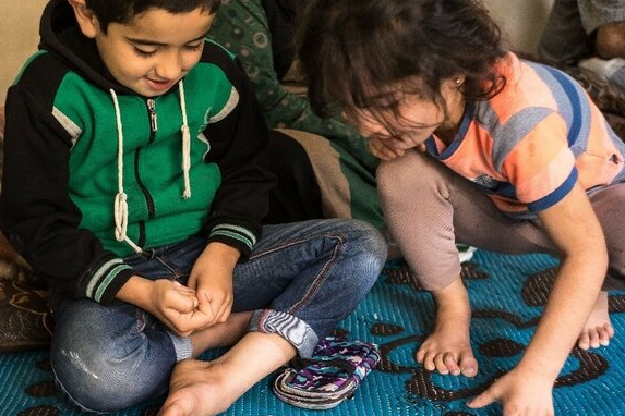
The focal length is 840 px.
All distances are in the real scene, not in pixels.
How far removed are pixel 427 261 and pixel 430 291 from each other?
0.07 meters

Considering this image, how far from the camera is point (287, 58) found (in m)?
1.86

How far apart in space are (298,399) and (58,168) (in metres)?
0.47

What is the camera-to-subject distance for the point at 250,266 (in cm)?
132

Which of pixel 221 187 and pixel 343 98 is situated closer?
pixel 343 98

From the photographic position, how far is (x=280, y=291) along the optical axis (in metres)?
1.35

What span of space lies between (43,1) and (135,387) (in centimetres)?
136

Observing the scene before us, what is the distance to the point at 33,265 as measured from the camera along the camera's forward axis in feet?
3.80

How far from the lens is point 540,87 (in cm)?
117

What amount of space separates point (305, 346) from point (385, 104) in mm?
385

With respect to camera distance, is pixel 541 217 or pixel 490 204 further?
pixel 490 204

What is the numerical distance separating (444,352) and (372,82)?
46cm

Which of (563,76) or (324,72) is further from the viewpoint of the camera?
(563,76)

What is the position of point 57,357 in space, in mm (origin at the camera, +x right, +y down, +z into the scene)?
(-353, 208, 1140)

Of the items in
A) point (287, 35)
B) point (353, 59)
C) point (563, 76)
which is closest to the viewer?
point (353, 59)

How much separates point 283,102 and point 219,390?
747 mm

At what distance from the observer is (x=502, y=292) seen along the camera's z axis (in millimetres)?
1553

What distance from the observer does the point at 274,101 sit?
1691 mm

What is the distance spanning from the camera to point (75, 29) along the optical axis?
1.21 meters

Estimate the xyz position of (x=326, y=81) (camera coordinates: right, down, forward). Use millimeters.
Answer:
(18, -166, 1100)

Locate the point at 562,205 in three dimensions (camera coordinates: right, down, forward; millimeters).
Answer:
(322, -3, 1113)

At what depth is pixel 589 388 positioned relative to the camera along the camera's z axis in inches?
47.8

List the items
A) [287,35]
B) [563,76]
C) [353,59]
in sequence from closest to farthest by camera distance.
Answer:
[353,59]
[563,76]
[287,35]
